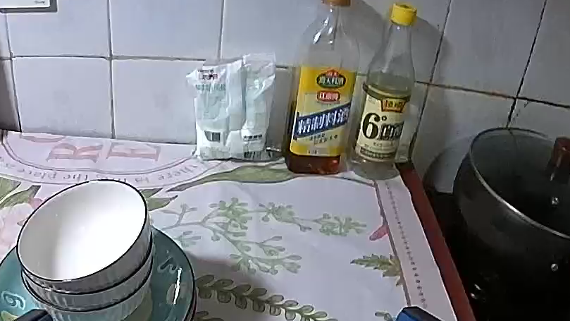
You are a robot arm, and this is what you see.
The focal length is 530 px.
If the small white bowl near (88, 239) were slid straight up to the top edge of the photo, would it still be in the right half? no
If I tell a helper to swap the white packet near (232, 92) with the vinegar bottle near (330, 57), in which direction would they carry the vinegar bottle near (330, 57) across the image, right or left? left
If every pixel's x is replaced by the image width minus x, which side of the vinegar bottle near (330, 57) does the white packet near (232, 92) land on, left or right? right
